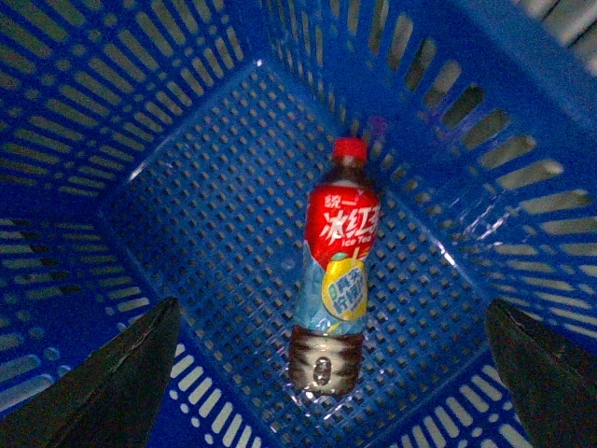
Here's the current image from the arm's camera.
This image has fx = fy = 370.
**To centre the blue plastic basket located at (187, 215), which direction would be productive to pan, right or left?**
Left

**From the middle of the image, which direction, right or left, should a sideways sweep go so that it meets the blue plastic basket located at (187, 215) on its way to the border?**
Left

